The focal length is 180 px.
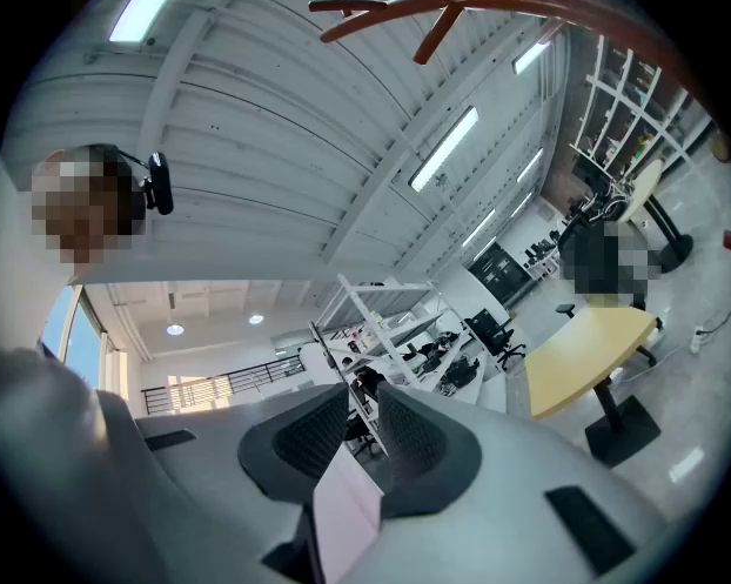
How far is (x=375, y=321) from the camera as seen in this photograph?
1219 millimetres

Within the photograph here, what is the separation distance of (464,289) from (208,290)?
7.997 m

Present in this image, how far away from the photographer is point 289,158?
49.35 inches

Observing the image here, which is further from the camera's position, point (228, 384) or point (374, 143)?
point (228, 384)

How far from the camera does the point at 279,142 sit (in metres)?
1.104

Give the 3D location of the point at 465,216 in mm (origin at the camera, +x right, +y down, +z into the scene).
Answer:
(2416, -1810, 3792)

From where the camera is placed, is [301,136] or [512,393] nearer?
[301,136]

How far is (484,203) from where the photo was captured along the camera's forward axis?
12.529 feet

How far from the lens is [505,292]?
513.1cm

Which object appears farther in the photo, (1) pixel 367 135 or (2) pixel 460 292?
(2) pixel 460 292

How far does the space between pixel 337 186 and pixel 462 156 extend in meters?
2.228

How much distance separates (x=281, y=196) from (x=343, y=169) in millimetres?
689

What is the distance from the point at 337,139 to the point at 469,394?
263.2cm

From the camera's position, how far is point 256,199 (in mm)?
1359

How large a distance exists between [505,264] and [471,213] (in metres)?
2.627

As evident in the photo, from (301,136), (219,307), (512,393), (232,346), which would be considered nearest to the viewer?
(301,136)

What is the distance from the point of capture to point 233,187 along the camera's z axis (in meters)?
1.153

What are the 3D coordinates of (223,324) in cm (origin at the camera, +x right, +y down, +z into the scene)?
(-526.4, 121.8, 553.5)

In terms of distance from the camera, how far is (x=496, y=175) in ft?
9.990

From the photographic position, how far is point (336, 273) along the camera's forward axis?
2.489 m

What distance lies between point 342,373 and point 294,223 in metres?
1.606

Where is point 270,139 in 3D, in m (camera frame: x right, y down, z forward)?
(-0.737, -1.205, 1.046)

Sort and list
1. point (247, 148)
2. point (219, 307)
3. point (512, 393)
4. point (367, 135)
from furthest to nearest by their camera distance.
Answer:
point (219, 307), point (512, 393), point (367, 135), point (247, 148)
